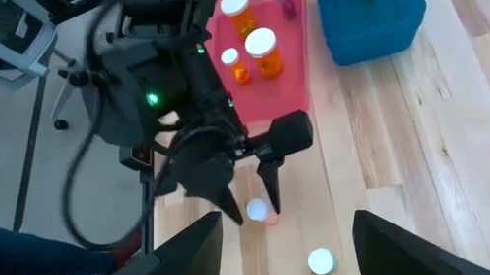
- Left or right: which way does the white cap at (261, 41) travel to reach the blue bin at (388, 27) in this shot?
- right
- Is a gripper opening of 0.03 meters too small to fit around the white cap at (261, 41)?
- yes
